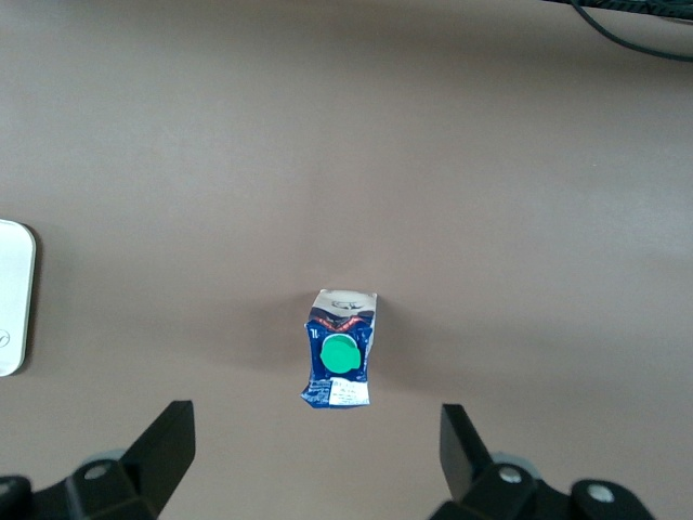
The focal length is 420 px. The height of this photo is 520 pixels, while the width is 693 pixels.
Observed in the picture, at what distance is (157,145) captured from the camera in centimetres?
55.2

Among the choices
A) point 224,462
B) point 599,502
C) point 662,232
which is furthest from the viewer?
point 224,462

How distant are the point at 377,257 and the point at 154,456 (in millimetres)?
445

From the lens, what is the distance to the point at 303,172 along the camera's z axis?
0.54 meters

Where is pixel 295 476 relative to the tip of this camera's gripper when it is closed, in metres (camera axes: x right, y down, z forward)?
(-0.066, 0.242, 0.423)

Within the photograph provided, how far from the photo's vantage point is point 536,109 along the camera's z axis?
0.52 metres

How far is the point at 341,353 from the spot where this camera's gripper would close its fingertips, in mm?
211

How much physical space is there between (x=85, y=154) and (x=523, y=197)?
0.58m

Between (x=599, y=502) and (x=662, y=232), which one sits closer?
(x=599, y=502)

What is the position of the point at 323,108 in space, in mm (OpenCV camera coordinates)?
(-33, -195, 534)

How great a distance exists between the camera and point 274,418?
0.58 metres

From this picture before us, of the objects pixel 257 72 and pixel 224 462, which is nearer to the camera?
pixel 257 72

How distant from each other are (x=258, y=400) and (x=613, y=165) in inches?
21.91

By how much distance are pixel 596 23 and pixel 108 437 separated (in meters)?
0.85

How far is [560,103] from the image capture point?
1.695ft

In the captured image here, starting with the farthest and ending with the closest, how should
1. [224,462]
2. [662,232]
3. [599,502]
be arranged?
[224,462], [662,232], [599,502]

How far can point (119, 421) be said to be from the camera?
594mm

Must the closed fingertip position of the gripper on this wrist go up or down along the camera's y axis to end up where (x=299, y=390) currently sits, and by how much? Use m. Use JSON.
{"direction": "down", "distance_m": 0.117}

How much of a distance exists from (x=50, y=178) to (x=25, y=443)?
386 millimetres

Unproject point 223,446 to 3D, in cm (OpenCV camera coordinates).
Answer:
(-17.8, 26.2, 58.8)

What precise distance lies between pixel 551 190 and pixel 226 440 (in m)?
0.55

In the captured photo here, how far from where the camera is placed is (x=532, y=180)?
528 millimetres

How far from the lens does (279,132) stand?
0.54 metres

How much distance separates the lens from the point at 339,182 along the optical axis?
543 mm

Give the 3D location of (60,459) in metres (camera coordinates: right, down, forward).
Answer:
(-0.422, 0.289, 0.605)

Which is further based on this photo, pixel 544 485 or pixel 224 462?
pixel 224 462

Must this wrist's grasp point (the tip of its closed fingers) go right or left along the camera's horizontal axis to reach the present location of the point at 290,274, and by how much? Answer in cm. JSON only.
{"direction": "left", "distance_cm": 6.7}
